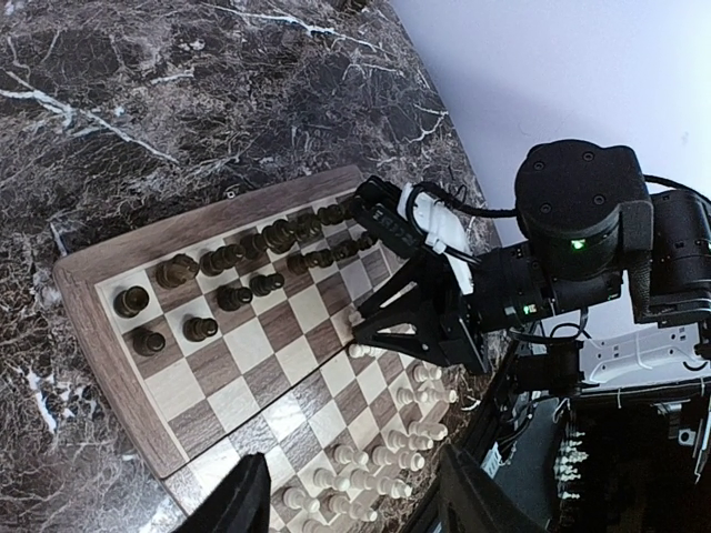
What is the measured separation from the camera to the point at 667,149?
18.47 inches

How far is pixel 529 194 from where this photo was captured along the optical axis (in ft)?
0.57

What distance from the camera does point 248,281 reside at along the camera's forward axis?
0.861 feet

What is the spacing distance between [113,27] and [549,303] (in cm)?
39.4

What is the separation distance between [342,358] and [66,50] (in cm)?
33.7

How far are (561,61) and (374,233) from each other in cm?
57.2

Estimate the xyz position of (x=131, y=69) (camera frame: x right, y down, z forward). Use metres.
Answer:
(-0.171, -0.158, 0.243)

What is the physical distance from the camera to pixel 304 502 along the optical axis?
0.826ft

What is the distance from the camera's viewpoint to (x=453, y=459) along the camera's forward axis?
0.269 ft

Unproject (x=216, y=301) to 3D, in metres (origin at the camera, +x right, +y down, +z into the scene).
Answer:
(-0.085, 0.022, 0.242)

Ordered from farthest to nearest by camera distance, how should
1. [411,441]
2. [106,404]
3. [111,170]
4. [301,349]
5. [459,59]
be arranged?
[459,59]
[411,441]
[301,349]
[111,170]
[106,404]

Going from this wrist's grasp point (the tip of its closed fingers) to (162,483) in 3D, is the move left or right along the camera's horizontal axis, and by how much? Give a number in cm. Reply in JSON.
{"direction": "left", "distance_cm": 11.4}

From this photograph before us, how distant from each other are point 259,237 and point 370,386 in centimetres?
16.4

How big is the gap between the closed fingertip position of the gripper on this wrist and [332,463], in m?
0.21

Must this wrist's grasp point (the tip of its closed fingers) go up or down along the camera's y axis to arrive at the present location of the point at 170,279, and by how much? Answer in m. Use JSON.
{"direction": "up", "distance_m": 0.048}

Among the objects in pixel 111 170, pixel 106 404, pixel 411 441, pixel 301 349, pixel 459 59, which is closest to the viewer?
pixel 106 404

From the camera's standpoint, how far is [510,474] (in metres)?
0.54

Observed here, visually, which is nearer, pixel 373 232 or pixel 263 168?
pixel 373 232

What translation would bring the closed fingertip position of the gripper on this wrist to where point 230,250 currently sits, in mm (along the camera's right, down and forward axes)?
(-69, -64, 123)

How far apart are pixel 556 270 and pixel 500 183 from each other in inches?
22.02

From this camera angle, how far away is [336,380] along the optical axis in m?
0.30

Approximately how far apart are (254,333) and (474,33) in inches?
26.12

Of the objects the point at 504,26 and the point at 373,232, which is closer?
the point at 373,232

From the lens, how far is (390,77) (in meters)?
0.51

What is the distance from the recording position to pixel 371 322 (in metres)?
0.29

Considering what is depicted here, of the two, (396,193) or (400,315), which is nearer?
(396,193)

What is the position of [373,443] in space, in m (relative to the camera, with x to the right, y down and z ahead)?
(0.025, 0.156, 0.315)
